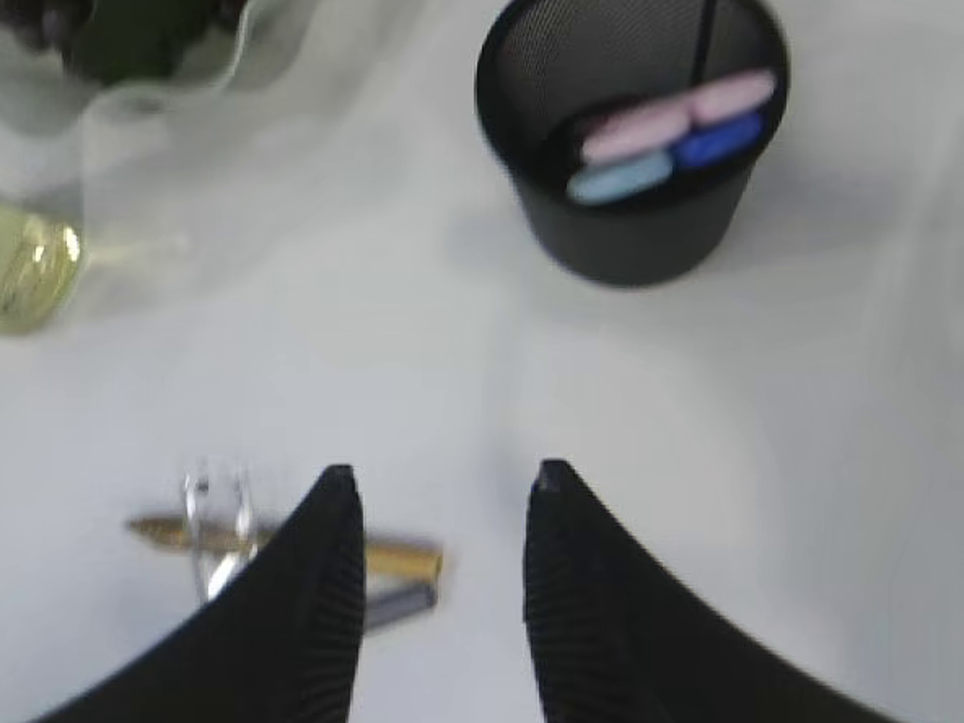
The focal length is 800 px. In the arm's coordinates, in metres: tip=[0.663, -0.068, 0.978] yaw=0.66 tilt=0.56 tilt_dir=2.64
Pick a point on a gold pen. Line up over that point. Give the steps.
Gold pen: at (386, 559)
Going straight down, the gripper lands at: (550, 425)
Gap right in the image ≈ -0.060 m
Gap up in the image ≈ -0.048 m
Image right, in the arm's axes = (cos(yaw), sin(yaw)) = (cos(0.66), sin(0.66)) = (0.790, 0.613)
Image up, in the arm's axes = (-sin(yaw), cos(yaw)) = (-0.613, 0.790)
Move = gap right · image right + gap up · image up = -0.060 · (0.790, 0.613) + (-0.048) · (-0.613, 0.790) = (-0.018, -0.075) m
Goal = tip + move = (0.663, -0.068) + (-0.018, -0.075) = (0.645, -0.143) m
Length of the move = √((-0.018)² + (-0.075)²) = 0.077 m
Already lined up (within 0.02 m)? 0.077 ≥ 0.02, so no
